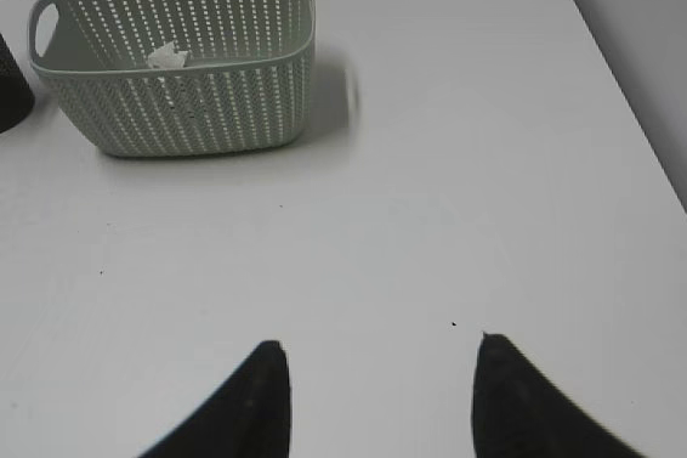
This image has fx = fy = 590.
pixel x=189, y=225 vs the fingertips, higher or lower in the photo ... Higher.
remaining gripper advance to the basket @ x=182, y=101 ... 342 mm.
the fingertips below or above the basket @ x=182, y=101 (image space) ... Below.
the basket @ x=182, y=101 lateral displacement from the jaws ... Left: 138 mm.
